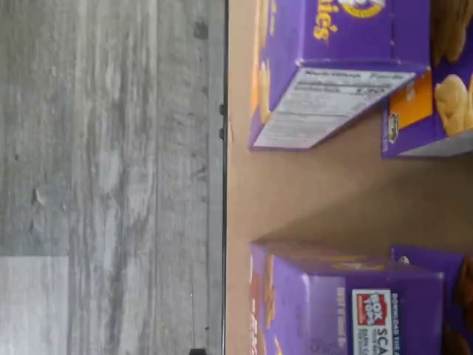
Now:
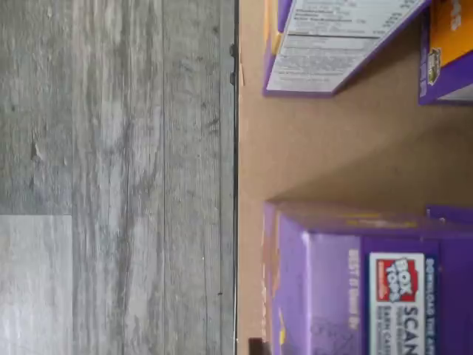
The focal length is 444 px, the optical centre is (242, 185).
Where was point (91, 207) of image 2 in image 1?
[87, 248]
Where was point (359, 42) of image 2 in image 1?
[333, 118]
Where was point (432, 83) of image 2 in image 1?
[392, 141]
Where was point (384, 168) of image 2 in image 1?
[354, 213]
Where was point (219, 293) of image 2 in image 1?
[206, 328]
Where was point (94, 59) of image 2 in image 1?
[94, 113]
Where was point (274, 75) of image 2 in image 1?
[261, 136]
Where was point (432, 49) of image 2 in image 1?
[392, 113]
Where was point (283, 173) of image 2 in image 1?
[267, 217]
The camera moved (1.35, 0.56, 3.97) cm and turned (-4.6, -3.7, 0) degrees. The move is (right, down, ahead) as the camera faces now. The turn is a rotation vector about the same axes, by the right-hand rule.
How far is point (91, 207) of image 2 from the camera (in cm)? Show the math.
Same point in image 1: (87, 248)
Lens distortion: small
Corrected for the turn = (87, 248) rotated by (4.6, 3.7, 0) degrees = (120, 211)
Disparity in x = 120 - 91 = 29 px
Pixels from centre = 120 - 242 = -122 px
Depth = (focal length * move right - pixels from centre * move ahead) / disparity = (444 * 1.35 - (-122) * 3.97) / 29 = (599.4 - (-484.34)) / 29 = 1083.74 / 29 = 37.4 cm
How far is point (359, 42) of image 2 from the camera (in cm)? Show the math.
Same point in image 1: (333, 118)
Lens distortion: small
Corrected for the turn = (333, 118) rotated by (4.6, 3.7, 0) degrees = (365, 80)
Disparity in y = 80 - 42 = 38 px
Pixels from centre = 80 - 185 = -105 px
Depth = (focal length * move down - pixels from centre * move ahead) / disparity = (444 * 0.56 - (-105) * 3.97) / 38 = (248.64 - (-416.85)) / 38 = 665.49 / 38 = 17.5 cm
